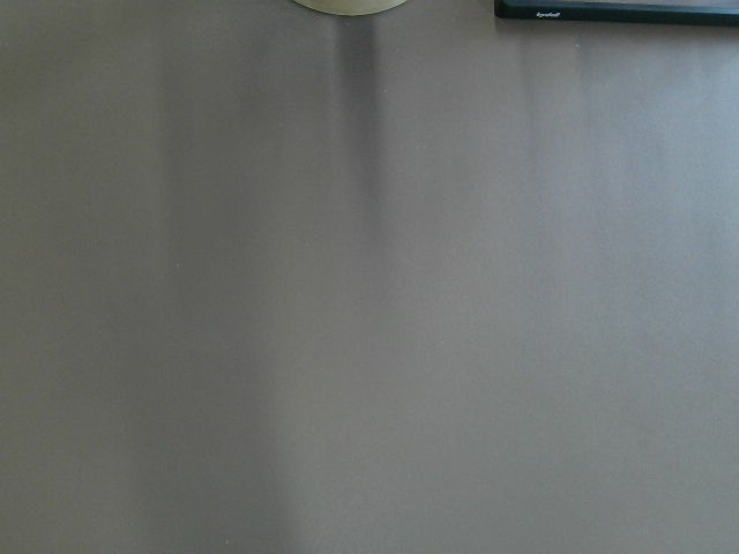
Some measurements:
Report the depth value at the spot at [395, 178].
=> Approx. 35.0cm
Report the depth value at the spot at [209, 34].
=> Approx. 34.5cm
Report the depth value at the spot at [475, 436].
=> Approx. 34.7cm
